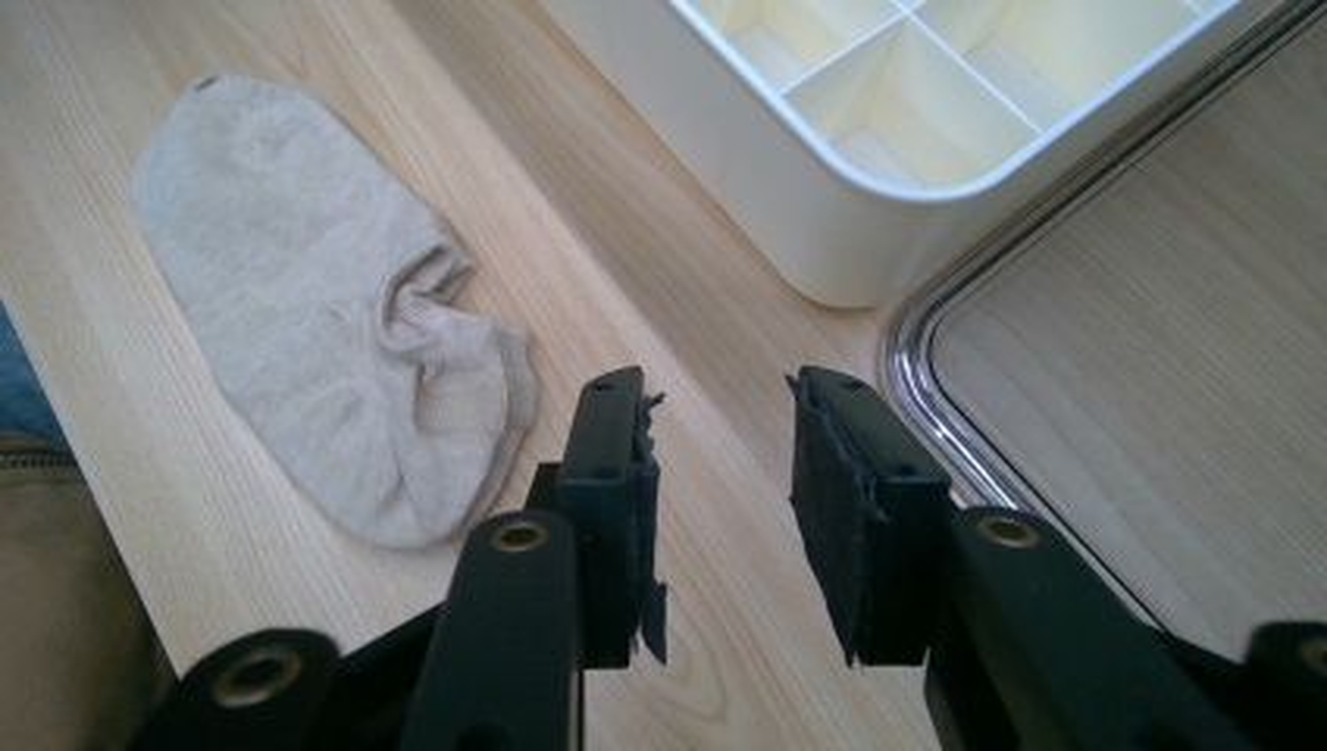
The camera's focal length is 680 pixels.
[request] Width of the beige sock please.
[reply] 0.087 metres.
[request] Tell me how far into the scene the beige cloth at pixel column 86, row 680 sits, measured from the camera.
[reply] 0.218 metres.
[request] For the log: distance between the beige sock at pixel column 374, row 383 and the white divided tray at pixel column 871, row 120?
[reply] 0.184 metres.
